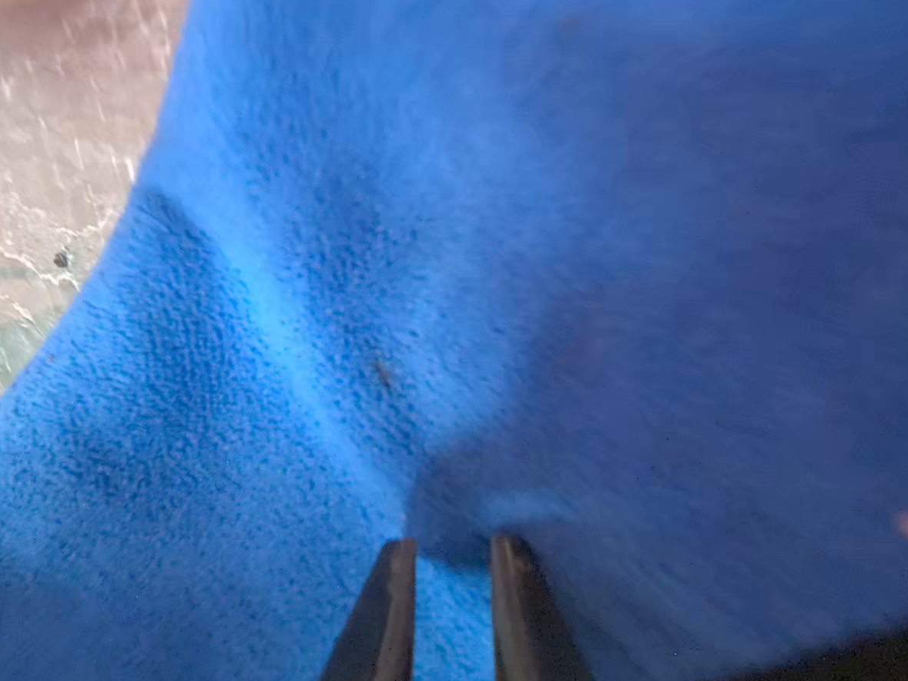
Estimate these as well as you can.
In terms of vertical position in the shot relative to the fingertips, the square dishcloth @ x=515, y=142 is further up.
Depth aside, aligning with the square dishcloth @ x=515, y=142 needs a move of 0.009 m to the right and 0.071 m up.
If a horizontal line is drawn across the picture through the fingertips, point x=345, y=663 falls below it.
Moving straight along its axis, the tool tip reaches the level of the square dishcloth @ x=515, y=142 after 0.011 m.
